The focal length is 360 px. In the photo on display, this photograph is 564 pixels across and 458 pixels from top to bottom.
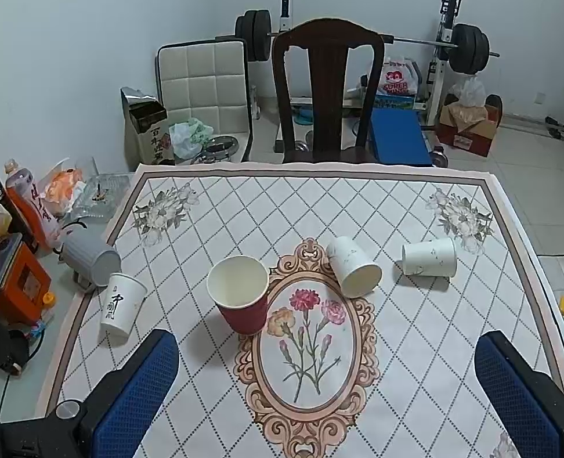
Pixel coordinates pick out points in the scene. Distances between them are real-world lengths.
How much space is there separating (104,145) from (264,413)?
1.05m

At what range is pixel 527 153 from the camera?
86.40 inches

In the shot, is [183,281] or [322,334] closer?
[322,334]

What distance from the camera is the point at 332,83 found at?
4.323 ft

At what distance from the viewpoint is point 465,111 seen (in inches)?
78.72

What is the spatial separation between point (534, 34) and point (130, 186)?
281.1cm

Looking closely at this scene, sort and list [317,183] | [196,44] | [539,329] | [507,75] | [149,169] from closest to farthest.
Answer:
[539,329], [317,183], [149,169], [196,44], [507,75]

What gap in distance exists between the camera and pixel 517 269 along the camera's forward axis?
60.4 centimetres

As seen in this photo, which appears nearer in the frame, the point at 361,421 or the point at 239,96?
the point at 361,421

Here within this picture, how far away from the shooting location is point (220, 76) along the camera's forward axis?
4.758ft

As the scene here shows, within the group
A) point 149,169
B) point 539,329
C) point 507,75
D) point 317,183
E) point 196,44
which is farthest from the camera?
point 507,75

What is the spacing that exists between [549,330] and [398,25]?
7.286ft

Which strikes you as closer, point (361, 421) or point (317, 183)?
point (361, 421)

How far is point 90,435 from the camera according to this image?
0.224 ft

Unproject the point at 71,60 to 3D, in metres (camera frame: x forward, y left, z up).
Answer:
(0.862, 0.656, 0.501)

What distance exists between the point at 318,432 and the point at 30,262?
616mm

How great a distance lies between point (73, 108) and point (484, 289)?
1.18m

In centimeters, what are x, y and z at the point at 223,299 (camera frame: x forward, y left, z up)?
(50.8, 8.6, -10.1)

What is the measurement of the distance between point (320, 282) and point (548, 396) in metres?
0.56

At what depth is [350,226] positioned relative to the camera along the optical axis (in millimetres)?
717

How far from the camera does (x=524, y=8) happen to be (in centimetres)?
176.8

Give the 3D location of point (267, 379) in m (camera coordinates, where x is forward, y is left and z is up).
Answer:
(0.504, 0.026, -0.225)

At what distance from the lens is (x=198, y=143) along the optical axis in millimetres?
1459
